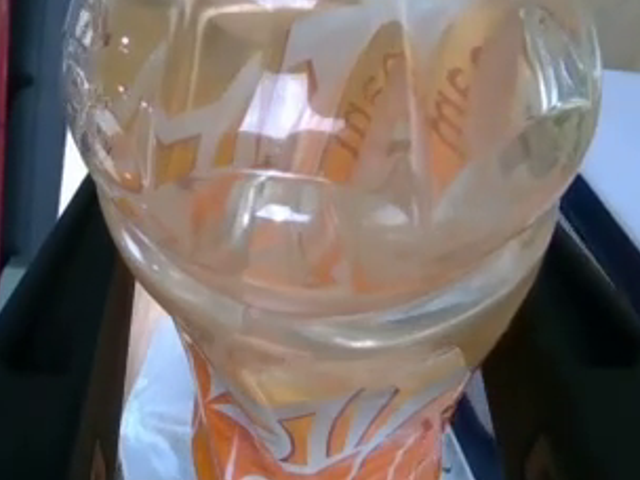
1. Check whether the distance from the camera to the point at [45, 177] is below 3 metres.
Yep
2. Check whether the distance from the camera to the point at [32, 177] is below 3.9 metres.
Yep
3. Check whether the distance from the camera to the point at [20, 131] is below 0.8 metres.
Nope
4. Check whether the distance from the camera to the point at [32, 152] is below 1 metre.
Nope
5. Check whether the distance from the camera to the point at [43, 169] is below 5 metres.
Yep
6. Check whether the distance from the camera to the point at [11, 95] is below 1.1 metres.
Nope
